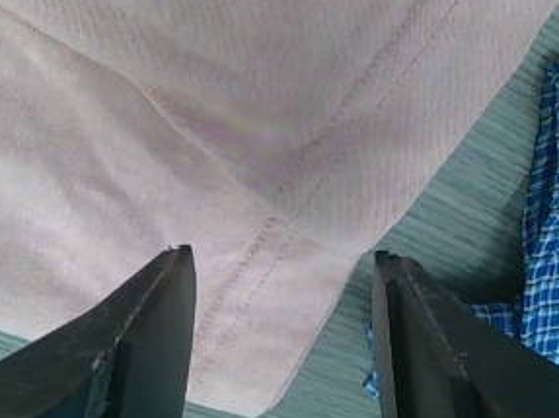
Is pixel (106, 284) out past 34 centimetres from the camera? Write 1 for yes and 0 for no. -> 0
Depth of pixel (433, 170) from the viewer? -> About 16.6 centimetres.
Estimate the distance from the camera to pixel (160, 317). -> About 11.1 centimetres.
If I'm looking through this camera, how far away is pixel (558, 195)? -> About 18.5 centimetres.
how far away is pixel (254, 26) from the camera in this shot -> About 16.5 centimetres.
